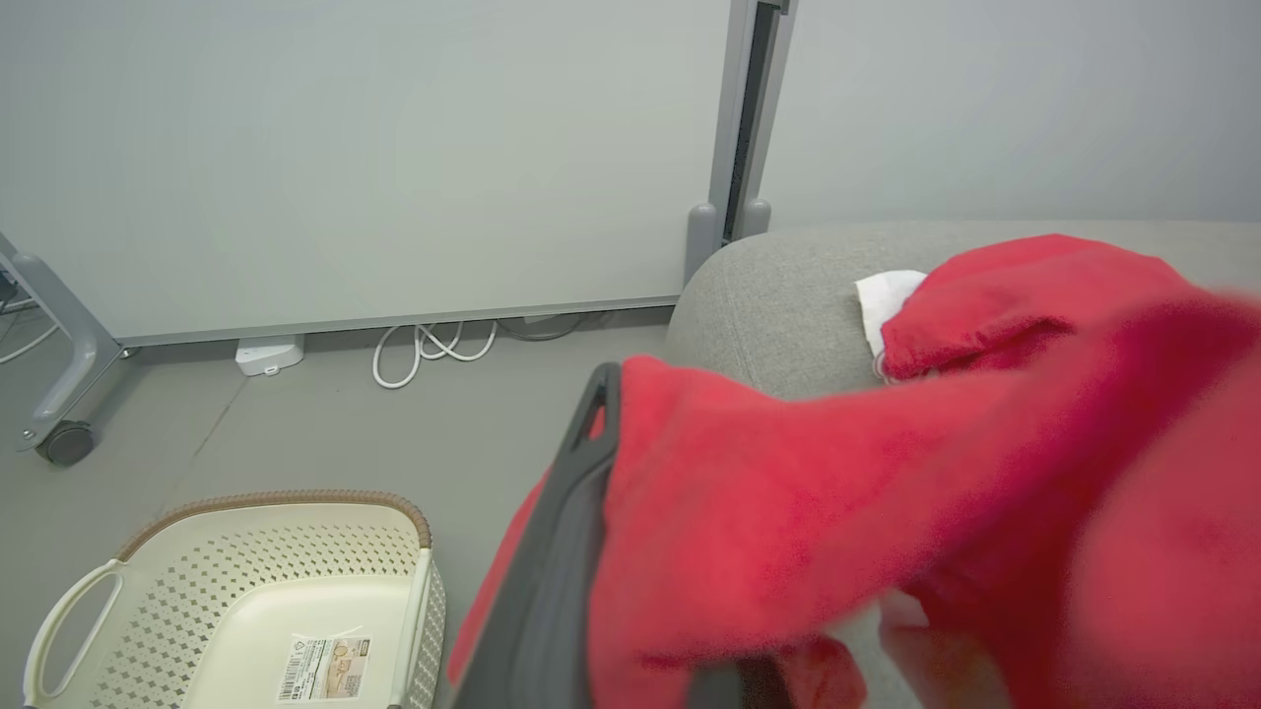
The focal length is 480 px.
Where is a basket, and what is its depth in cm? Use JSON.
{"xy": [278, 602], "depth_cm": 51.2}
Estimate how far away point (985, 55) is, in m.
0.565
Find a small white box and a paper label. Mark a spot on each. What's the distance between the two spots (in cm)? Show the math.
Small white box: at (264, 353), depth ≈ 77.2 cm
Paper label: at (326, 666), depth ≈ 46.9 cm
Offset in the image plane ≈ 42.7 cm
Depth offset = 77.2 - 46.9 = 30.3 cm
Total distance = √(offset in the image plane² + depth offset²) = √(42.7² + 30.3²) = 52.4 cm
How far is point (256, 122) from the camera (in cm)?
54.3
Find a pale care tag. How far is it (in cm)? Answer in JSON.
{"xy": [887, 289], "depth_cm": 30.5}
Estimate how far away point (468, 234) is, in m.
0.675
